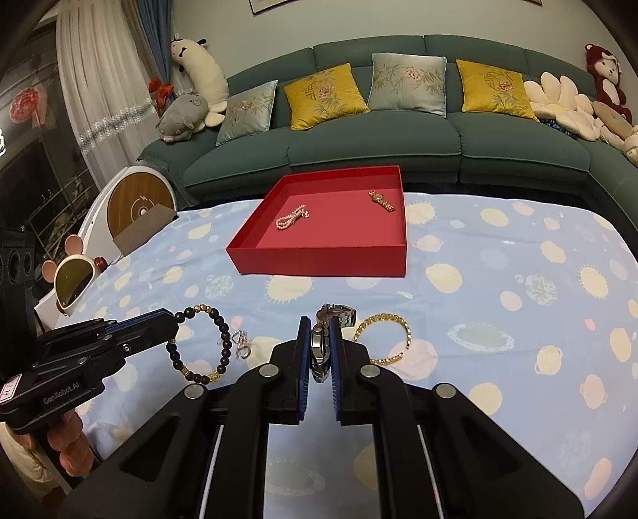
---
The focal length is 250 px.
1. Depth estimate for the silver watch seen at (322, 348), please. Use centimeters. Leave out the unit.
11.1
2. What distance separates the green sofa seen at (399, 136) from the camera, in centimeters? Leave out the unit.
81.5
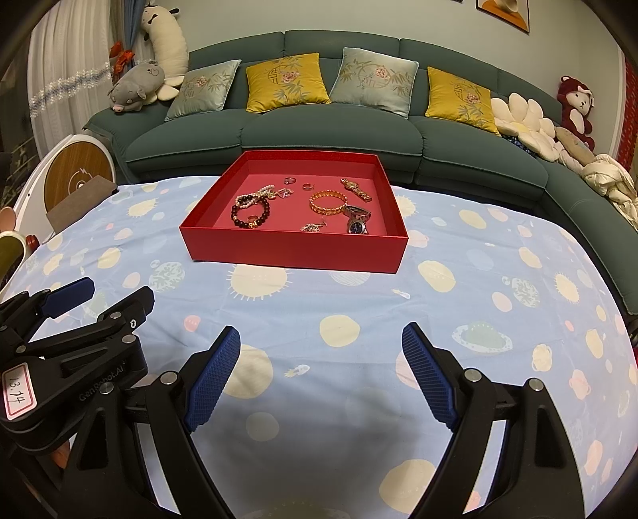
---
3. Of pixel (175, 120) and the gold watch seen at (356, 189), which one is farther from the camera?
pixel (175, 120)
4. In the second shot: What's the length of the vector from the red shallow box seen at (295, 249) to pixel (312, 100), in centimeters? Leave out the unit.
110.6
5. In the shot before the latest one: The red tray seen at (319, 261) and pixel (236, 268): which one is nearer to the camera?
red tray seen at (319, 261)
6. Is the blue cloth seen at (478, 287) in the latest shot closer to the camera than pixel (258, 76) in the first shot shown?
Yes
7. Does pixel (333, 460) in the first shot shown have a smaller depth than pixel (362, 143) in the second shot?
Yes
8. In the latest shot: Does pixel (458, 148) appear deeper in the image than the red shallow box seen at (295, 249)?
Yes
